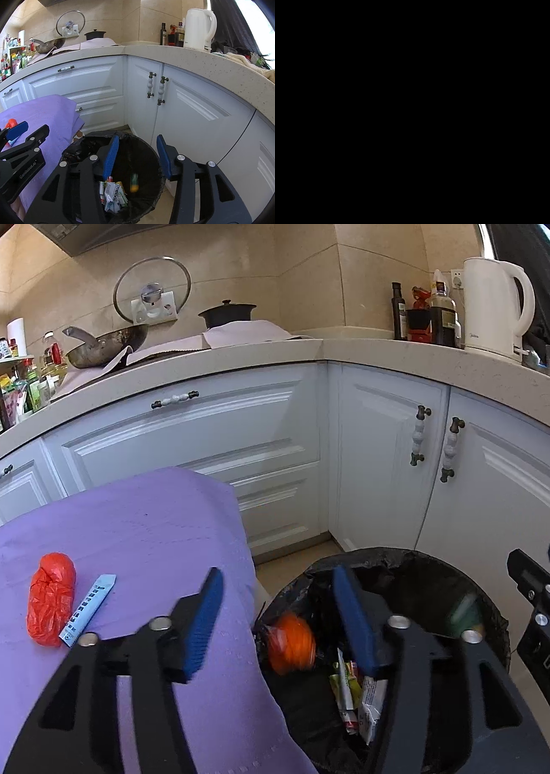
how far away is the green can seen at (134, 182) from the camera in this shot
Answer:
265 millimetres
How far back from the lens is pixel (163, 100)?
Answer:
414 millimetres
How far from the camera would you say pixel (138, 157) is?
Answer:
281 millimetres
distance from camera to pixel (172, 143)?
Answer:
424 millimetres
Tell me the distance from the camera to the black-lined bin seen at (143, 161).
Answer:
267 millimetres
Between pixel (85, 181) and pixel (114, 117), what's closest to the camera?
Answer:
pixel (85, 181)
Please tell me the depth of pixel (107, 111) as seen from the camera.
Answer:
849 millimetres
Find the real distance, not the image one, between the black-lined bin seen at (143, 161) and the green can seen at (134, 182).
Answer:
82 millimetres
